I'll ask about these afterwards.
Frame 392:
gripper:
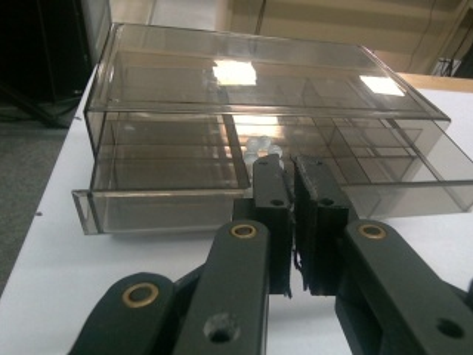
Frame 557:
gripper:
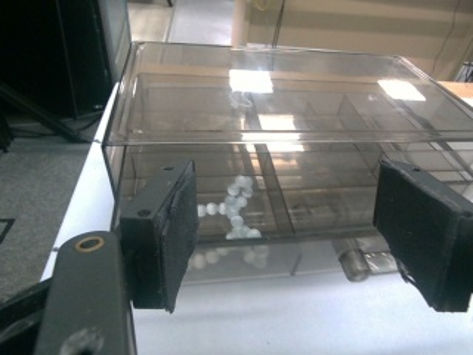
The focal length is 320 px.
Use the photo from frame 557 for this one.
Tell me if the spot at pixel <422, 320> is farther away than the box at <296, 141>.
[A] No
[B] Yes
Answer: [B]
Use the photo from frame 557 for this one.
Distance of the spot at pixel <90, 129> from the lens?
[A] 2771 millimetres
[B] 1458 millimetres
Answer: [B]
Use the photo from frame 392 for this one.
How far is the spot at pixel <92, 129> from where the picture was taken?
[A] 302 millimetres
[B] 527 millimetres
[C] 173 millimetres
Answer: [C]
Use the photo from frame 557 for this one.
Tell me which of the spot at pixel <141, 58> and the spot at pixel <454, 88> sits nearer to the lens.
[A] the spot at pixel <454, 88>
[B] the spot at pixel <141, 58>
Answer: [B]
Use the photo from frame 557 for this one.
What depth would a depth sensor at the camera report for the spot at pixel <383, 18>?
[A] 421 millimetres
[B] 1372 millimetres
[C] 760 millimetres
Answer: [B]
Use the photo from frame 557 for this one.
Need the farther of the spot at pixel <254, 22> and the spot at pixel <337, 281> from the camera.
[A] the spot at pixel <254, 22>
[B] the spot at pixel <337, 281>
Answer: [A]
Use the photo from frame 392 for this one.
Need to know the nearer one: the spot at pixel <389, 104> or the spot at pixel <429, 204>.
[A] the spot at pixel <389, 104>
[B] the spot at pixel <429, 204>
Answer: [B]
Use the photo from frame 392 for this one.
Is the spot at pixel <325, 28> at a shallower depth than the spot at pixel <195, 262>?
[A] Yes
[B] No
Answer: [B]
